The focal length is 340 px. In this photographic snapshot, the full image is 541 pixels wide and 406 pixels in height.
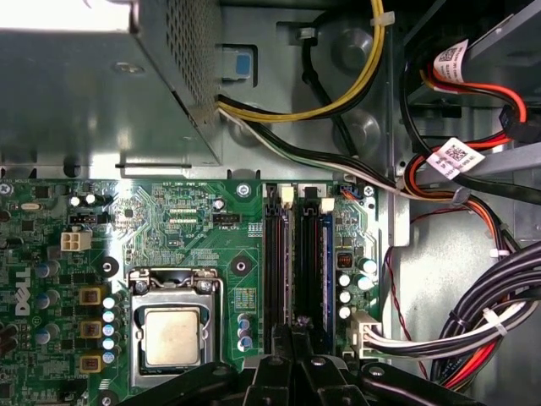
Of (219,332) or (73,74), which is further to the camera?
(219,332)

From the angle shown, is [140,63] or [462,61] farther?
[462,61]

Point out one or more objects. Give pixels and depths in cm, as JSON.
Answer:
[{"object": "black slot rails", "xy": [272, 271], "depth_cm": 19.0}, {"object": "processor socket", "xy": [173, 334], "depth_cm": 18.4}]

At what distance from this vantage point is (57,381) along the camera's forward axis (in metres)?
0.186

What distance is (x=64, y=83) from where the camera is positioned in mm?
71

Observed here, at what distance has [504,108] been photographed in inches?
5.46

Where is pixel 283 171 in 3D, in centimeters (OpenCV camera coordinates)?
(0.9, -2.2, 20.4)

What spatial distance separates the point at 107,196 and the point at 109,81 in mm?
133

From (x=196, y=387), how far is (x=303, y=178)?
0.138 metres

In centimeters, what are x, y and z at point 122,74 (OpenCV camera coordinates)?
(-3.0, -2.7, 6.7)

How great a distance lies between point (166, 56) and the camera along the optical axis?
0.071m

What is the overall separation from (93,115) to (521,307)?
0.180 metres

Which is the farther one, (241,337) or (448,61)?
(241,337)

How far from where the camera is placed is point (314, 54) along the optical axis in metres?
0.209

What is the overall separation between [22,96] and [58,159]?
0.109m

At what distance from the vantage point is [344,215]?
19.6 centimetres

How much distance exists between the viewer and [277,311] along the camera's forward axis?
0.616 ft

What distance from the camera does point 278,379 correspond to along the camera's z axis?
92 mm
